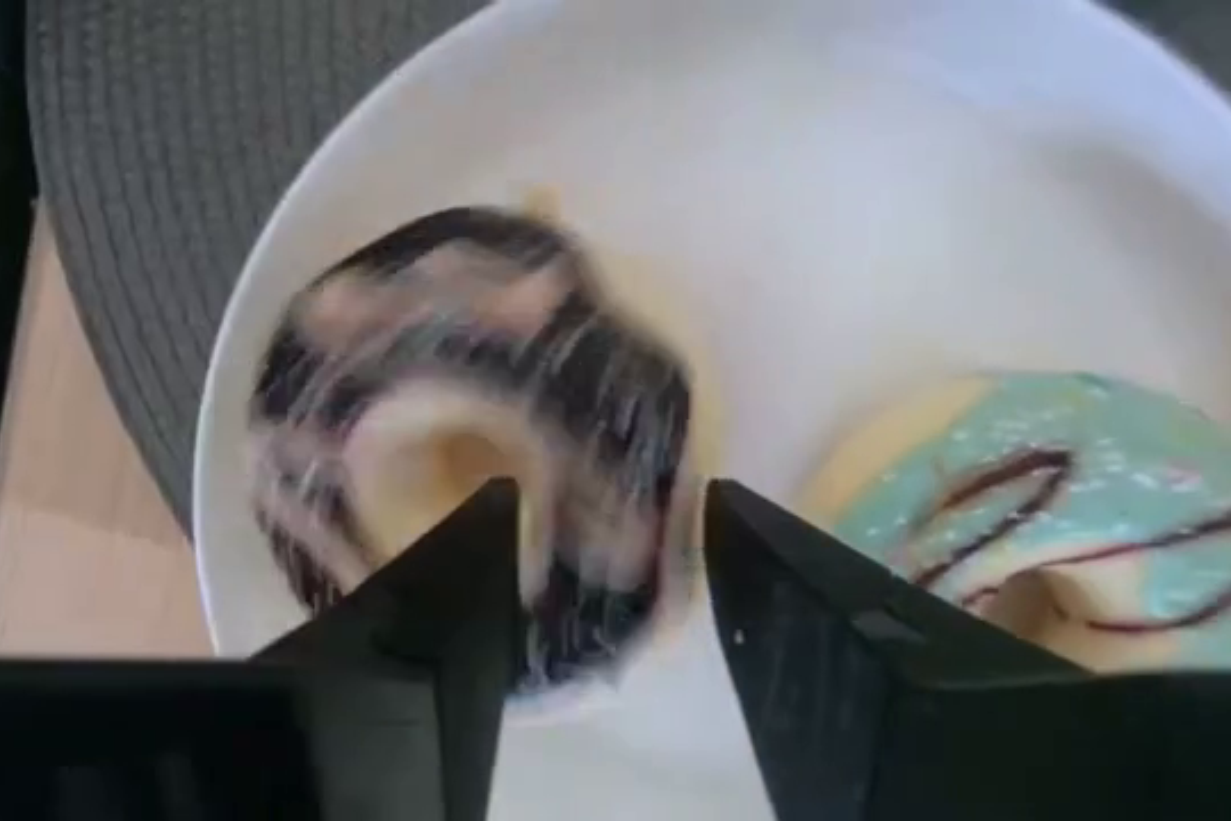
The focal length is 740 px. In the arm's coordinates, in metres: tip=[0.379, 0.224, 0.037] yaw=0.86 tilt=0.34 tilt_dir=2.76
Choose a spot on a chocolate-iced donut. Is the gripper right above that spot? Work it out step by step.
Chocolate-iced donut: at (463, 434)
Spot straight below the gripper: (613, 535)
Gap right in the picture ~ -0.022 m
Gap up in the picture ~ 0.015 m
Picture right, in the arm's axes = (cos(yaw), sin(yaw)) = (cos(0.86), sin(0.86)) = (0.652, 0.758)
Picture up, in the arm's axes = (-sin(yaw), cos(yaw)) = (-0.758, 0.652)
Move = gap right * picture right + gap up * picture up = -0.022 * (0.652, 0.758) + 0.015 * (-0.758, 0.652) = (-0.026, -0.007) m
Goal = tip + move = (0.379, 0.224) + (-0.026, -0.007) = (0.353, 0.217) m
Distance to move = sqrt((-0.026)**2 + (-0.007)**2) = 0.027 m
Lined up (within 0.02 m)? 0.027 >= 0.02, so no
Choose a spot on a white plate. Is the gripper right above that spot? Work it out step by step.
White plate: at (840, 208)
Spot straight below the gripper: (613, 535)
Gap right in the picture ~ 0.040 m
Gap up in the picture ~ 0.054 m
Picture right, in the arm's axes = (cos(yaw), sin(yaw)) = (cos(0.86), sin(0.86)) = (0.652, 0.758)
Picture up, in the arm's axes = (-sin(yaw), cos(yaw)) = (-0.758, 0.652)
Move = gap right * picture right + gap up * picture up = 0.040 * (0.652, 0.758) + 0.054 * (-0.758, 0.652) = (-0.015, 0.066) m
Goal = tip + move = (0.379, 0.224) + (-0.015, 0.066) = (0.364, 0.290) m
Distance to move = sqrt((-0.015)**2 + 0.066**2) = 0.068 m
Lined up (within 0.02 m)? 0.068 >= 0.02, so no
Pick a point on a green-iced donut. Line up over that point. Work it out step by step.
Green-iced donut: at (1056, 514)
Spot straight below the gripper: (613, 535)
Gap right in the picture ~ 0.066 m
Gap up in the picture ~ 0.004 m
Picture right, in the arm's axes = (cos(yaw), sin(yaw)) = (cos(0.86), sin(0.86)) = (0.652, 0.758)
Picture up, in the arm's axes = (-sin(yaw), cos(yaw)) = (-0.758, 0.652)
Move = gap right * picture right + gap up * picture up = 0.066 * (0.652, 0.758) + 0.004 * (-0.758, 0.652) = (0.040, 0.053) m
Goal = tip + move = (0.379, 0.224) + (0.040, 0.053) = (0.419, 0.277) m
Distance to move = sqrt(0.040**2 + 0.053**2) = 0.066 m
Lined up to begin with (within 0.02 m)? 0.066 >= 0.02, so no
